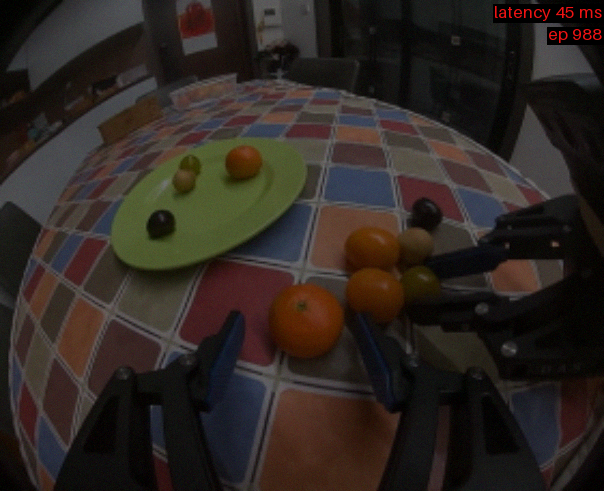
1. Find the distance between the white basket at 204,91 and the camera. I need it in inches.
23.2 inches
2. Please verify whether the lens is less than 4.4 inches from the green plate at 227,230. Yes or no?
no
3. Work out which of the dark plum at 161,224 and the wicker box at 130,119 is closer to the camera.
the dark plum
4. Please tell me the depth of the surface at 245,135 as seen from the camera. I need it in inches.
13.6 inches
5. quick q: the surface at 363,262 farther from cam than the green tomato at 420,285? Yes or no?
yes
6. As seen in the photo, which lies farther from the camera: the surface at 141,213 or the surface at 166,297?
the surface at 141,213
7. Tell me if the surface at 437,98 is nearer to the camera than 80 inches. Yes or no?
yes
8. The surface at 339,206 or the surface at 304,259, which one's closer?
the surface at 304,259
